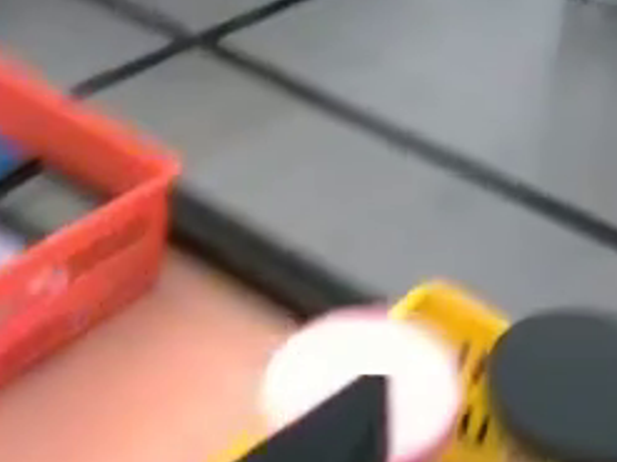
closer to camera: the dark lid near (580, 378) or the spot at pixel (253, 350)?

the dark lid near (580, 378)

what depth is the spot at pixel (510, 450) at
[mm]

approximately 176 mm

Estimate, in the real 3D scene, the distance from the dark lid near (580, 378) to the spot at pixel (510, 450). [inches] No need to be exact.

approximately 1 in

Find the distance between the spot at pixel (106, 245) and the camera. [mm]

approximately 314 mm

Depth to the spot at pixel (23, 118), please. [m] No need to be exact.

approximately 0.38 m

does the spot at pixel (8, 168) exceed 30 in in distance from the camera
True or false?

false

